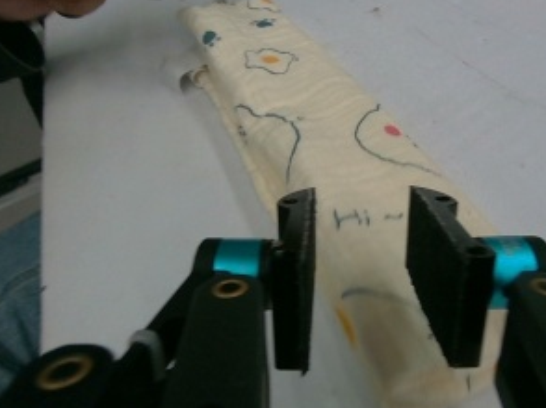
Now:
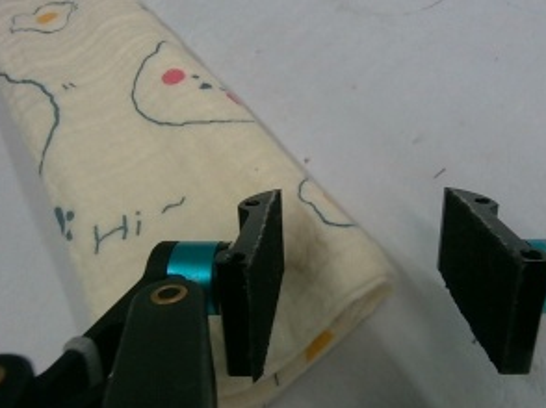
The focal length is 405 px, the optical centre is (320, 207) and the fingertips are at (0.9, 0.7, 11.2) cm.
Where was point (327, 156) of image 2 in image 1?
[500, 219]
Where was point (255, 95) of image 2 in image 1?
[434, 157]
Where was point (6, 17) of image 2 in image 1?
[239, 51]
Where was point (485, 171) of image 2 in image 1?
out of view
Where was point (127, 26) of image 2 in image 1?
[347, 86]
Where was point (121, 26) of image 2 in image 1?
[343, 85]
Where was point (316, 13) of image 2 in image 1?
[486, 97]
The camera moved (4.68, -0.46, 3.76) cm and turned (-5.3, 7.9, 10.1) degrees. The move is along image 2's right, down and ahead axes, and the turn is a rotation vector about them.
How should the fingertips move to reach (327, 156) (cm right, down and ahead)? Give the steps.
Same point in image 1: (500, 219)
Lens distortion: small
With the camera's turn undone = (500, 219) rotated by (5.3, -7.9, -10.1) degrees = (434, 156)
Shift in x = 434 - 327 = 107 px
Pixels from centre = 434 - 320 = 114 px
Depth = (focal length × move right - pixels from centre × move ahead) / shift = (405 × 4.68 - 114 × 3.76) / 107 = (1895.4 - 428.64) / 107 = 1466.76 / 107 = 13.7 cm
Right of the camera = (x - centre x) × depth / focal length = (327 - 320) × 13.7 / 405 = 0.2 cm
Down from the camera = (y - centre y) × depth / focal length = (156 - 207) × 13.7 / 405 = -1.7 cm
Offset = (right, down, depth) - fingertips = (0.2, -1.7, 13.7) - (0.9, 0.7, 11.2) = (-0.7, -2.4, 2.5) cm
Is that point where the fingertips would close? no
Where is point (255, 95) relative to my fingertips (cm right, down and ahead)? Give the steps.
Same point in image 1: (434, 157)
Lens distortion: small
With the camera's turn undone = (434, 157) rotated by (5.3, -7.9, -10.1) degrees = (364, 106)
Shift in x = 364 - 255 = 109 px
Pixels from centre = 364 - 320 = 44 px
Depth = (focal length × move right - pixels from centre × move ahead) / shift = (405 × 4.68 - 44 × 3.76) / 109 = (1895.4 - 165.44) / 109 = 1729.96 / 109 = 15.9 cm
Right of the camera = (x - centre x) × depth / focal length = (255 - 320) × 15.9 / 405 = -2.6 cm
Down from the camera = (y - centre y) × depth / focal length = (95 - 207) × 15.9 / 405 = -4.4 cm
Offset = (right, down, depth) - fingertips = (-2.6, -4.4, 15.9) - (0.9, 0.7, 11.2) = (-3.5, -5.1, 4.7) cm
Is that point where the fingertips would close? no
